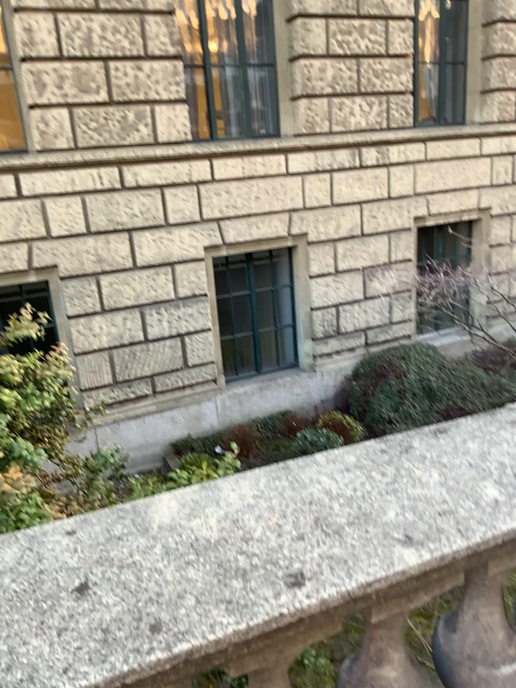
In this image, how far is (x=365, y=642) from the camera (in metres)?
1.12

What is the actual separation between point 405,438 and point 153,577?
58 cm

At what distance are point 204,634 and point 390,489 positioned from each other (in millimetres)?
405

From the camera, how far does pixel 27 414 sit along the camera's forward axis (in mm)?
2055

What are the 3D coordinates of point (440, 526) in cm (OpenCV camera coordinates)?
(28, 29, 87)

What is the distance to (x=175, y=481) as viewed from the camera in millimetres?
1428

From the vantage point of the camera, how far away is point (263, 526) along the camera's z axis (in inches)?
34.2

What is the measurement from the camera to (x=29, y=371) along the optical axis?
6.53 ft

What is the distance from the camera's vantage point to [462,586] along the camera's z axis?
3.90 feet

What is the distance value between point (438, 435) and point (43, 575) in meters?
0.76

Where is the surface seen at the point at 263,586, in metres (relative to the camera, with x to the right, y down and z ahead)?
(0.01, 0.34, 0.76)

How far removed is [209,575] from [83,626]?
172 mm

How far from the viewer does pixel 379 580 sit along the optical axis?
78 cm

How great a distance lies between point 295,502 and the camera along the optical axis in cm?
93

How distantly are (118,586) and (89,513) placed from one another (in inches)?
9.9

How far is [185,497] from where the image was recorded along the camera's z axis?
964 mm

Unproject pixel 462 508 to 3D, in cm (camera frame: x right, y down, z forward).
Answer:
(33, 28, 91)
